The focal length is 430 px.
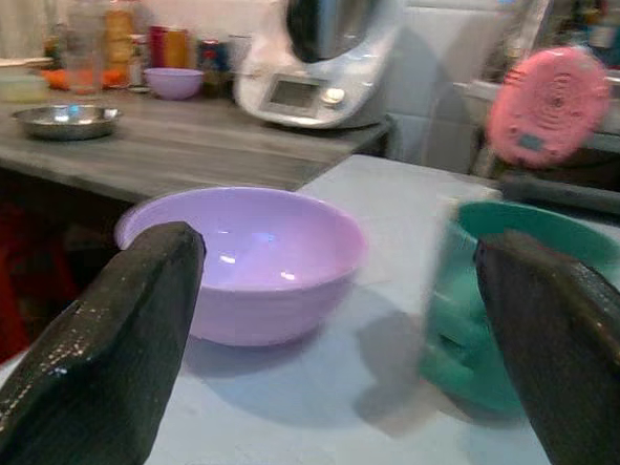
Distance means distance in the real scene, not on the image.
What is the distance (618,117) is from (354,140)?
1.285ft

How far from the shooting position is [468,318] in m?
0.17

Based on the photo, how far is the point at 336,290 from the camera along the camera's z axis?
21.8 centimetres

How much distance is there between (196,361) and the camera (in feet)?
0.77

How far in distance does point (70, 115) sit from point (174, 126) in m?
0.17

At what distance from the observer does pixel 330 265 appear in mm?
270

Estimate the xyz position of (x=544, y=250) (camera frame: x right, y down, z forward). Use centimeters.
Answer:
(4.5, 0.3, 8.3)

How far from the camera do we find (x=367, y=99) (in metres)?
0.82

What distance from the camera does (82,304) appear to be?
0.06 metres

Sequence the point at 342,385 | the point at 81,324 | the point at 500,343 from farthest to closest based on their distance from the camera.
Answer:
the point at 342,385
the point at 500,343
the point at 81,324

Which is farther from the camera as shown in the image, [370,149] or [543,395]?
[370,149]

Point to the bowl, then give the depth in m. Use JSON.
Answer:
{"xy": [243, 258], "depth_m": 0.299}

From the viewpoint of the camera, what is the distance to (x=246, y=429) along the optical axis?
0.647ft

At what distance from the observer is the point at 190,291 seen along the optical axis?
0.09m

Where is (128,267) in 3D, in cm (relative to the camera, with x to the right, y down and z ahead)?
(-3.1, 0.6, 7.2)

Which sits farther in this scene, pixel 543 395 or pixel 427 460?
pixel 427 460

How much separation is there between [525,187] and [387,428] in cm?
40.2

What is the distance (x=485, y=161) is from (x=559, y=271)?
2.029ft
